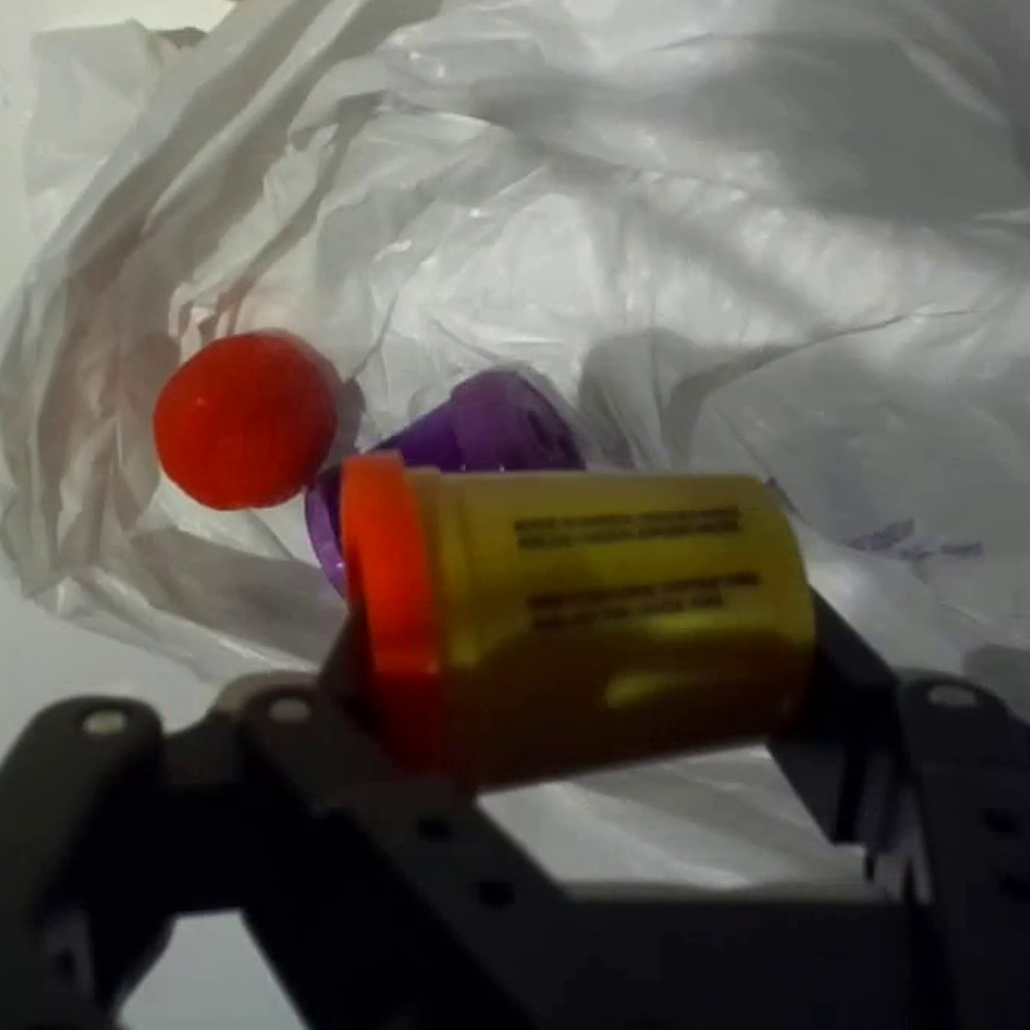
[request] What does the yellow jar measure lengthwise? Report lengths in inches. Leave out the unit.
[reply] 2.3
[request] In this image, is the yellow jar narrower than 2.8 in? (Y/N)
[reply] Y.
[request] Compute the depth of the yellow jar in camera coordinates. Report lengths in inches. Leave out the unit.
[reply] 5.5
